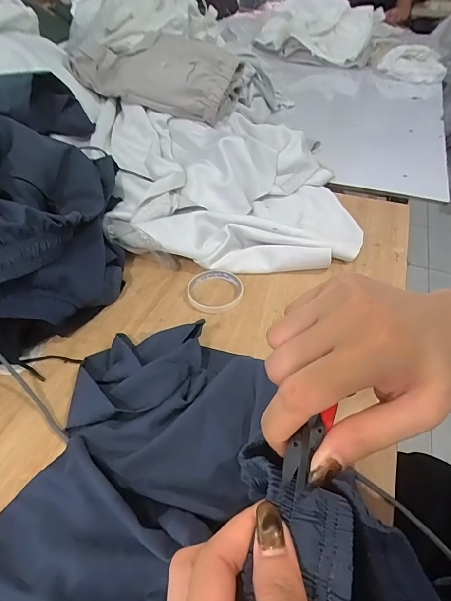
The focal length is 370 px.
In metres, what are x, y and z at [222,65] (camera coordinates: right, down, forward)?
(-0.006, -0.499, 0.784)

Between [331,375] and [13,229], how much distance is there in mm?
420

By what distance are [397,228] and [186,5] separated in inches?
37.99

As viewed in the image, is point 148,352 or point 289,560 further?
point 148,352

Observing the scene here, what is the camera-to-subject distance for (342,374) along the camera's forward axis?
16.0cm

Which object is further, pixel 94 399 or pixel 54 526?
pixel 94 399

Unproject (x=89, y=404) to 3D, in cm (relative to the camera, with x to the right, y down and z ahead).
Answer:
(-15.7, 12.1, 42.9)

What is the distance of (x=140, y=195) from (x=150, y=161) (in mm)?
122

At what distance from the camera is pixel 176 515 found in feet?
1.041

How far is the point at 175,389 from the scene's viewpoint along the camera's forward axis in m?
0.448

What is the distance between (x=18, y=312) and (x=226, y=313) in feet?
0.914

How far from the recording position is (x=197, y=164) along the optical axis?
746 millimetres

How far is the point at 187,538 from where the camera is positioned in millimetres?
289

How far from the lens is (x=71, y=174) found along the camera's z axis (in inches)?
22.68

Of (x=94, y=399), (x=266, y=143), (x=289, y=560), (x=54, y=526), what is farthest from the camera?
(x=266, y=143)

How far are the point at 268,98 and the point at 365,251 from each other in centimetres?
66.6

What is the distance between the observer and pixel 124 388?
1.463 ft

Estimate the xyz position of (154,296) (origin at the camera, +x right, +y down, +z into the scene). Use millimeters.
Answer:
(-114, -7, 596)

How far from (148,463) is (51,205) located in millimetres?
395

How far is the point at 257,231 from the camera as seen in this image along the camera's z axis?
0.639m

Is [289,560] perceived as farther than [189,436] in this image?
No

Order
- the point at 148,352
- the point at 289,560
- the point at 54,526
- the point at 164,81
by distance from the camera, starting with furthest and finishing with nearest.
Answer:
the point at 164,81 → the point at 148,352 → the point at 54,526 → the point at 289,560

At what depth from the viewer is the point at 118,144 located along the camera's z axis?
0.749m
